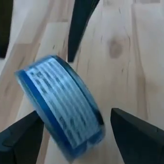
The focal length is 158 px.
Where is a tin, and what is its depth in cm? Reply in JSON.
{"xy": [59, 109], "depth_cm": 9.0}
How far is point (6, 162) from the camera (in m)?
0.05
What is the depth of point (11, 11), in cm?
13.1
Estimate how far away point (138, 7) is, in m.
0.24
